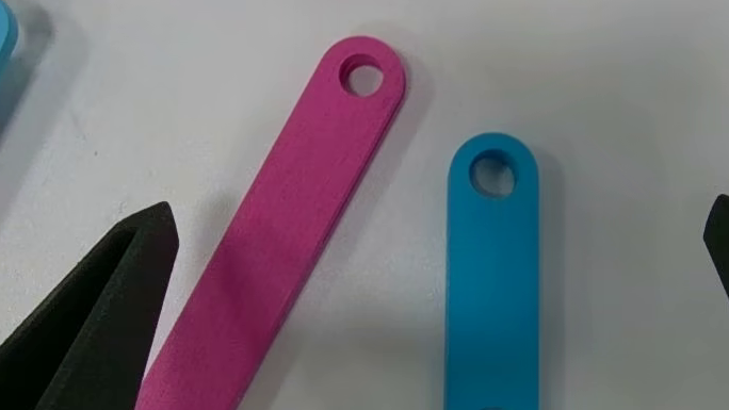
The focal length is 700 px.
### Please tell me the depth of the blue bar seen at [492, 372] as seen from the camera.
13.2 cm

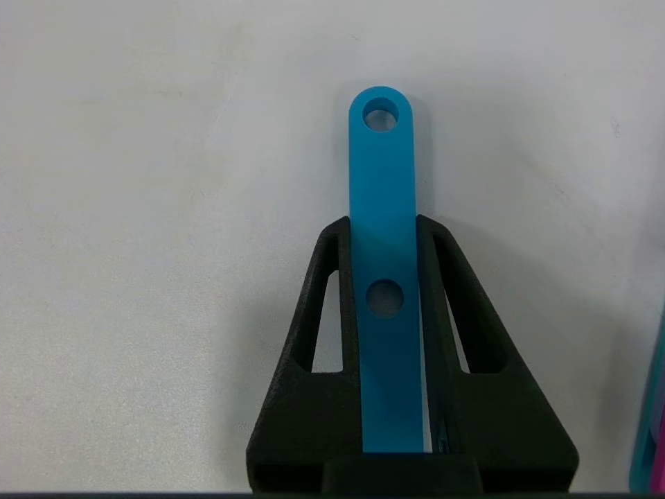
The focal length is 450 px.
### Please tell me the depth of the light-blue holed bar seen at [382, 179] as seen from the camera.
11.6 cm

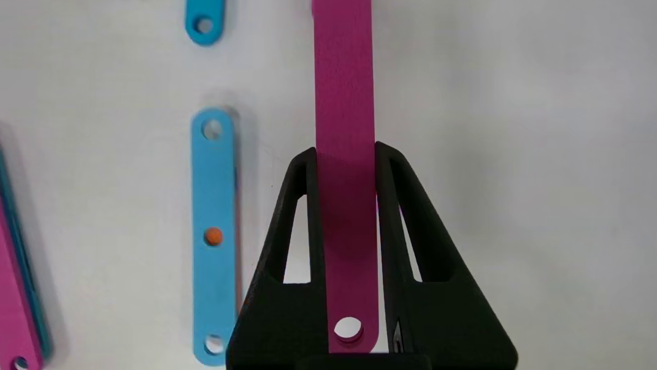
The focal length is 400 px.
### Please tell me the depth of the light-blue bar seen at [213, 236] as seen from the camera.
18.8 cm

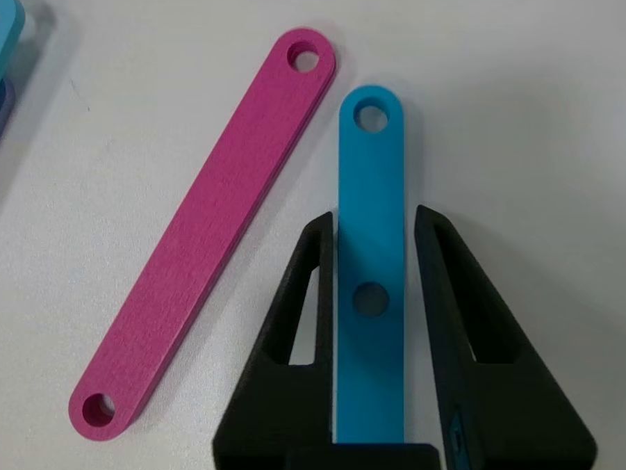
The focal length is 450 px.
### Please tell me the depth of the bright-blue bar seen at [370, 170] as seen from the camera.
12.2 cm

